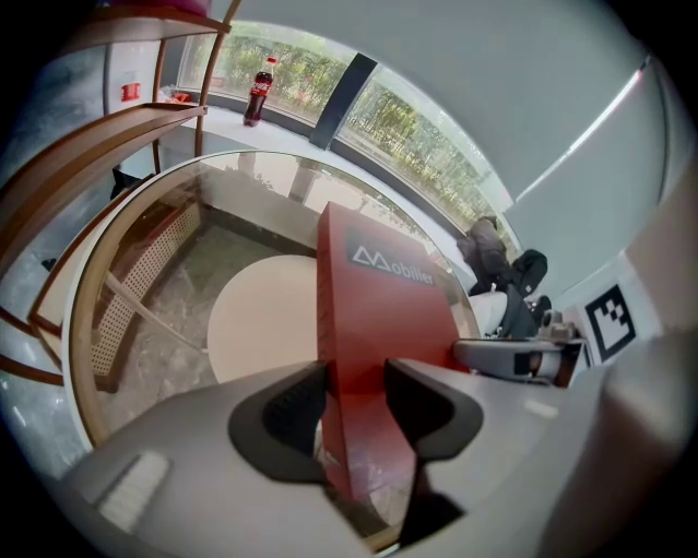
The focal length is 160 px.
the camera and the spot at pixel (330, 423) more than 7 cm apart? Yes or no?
Yes
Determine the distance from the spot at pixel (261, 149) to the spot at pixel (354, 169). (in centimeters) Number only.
34.7
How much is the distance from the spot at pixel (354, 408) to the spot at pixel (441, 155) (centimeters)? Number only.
90.4
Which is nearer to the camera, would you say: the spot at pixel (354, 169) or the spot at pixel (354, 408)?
spot at pixel (354, 408)
